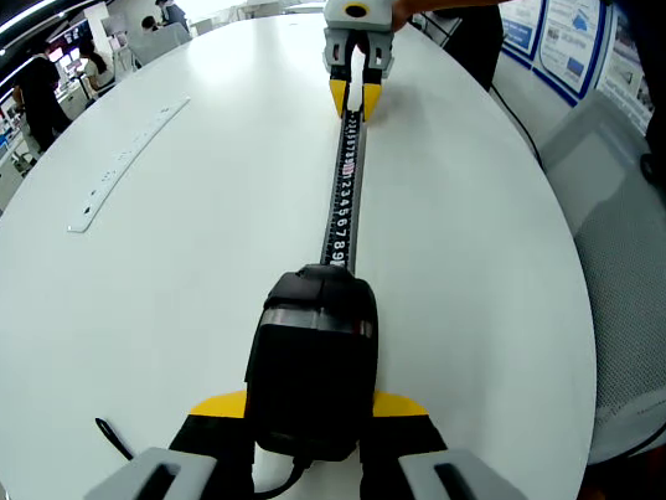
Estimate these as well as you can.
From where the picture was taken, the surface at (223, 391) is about 0.133 m away.
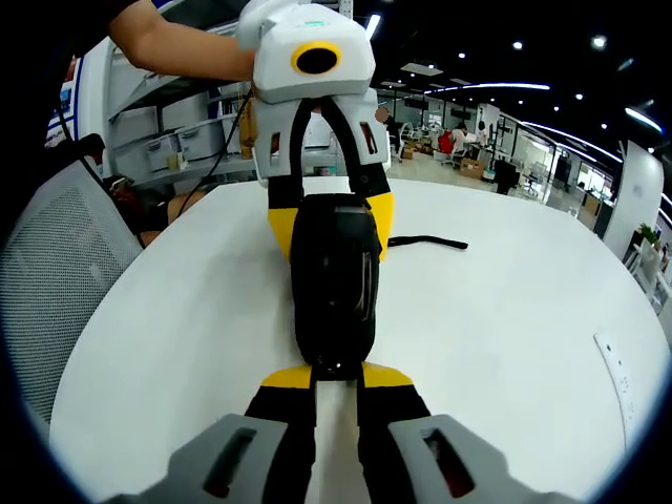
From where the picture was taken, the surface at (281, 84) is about 0.101 m away.
